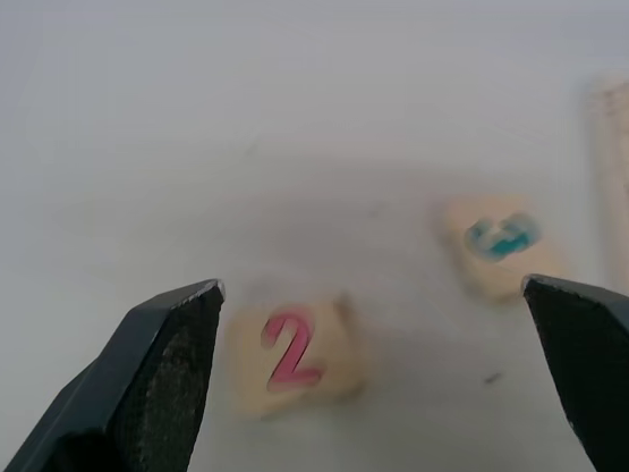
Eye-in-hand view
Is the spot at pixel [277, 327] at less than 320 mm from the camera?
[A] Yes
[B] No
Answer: [A] Yes
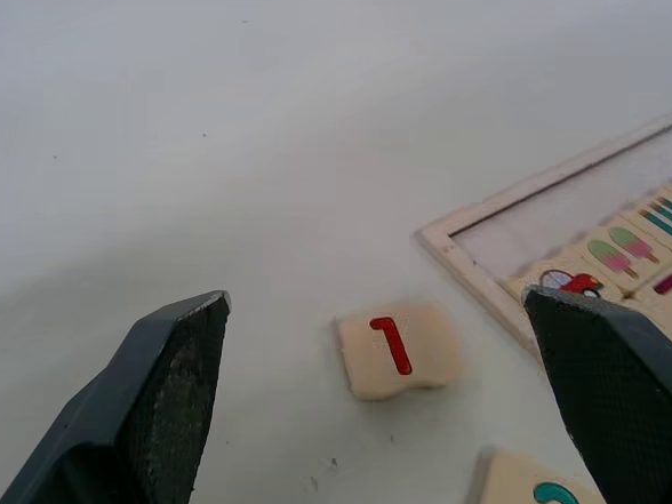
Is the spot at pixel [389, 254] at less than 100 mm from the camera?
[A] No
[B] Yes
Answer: [A] No
